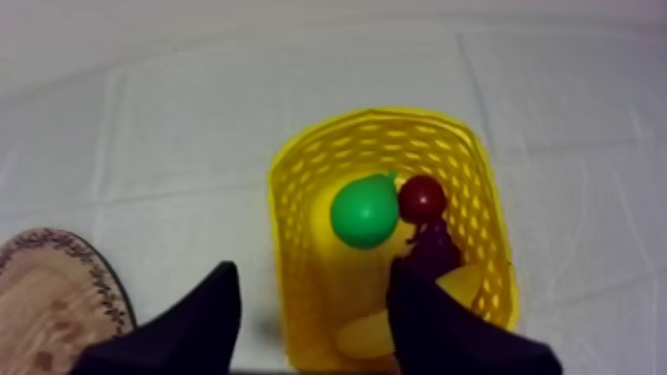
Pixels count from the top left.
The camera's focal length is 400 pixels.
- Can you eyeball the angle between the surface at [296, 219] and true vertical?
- 8 deg
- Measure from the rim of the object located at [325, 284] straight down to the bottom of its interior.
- 4 inches
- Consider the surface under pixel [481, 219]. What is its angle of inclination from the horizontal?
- 79 deg
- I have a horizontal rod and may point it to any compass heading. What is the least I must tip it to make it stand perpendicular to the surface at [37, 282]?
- 87 deg
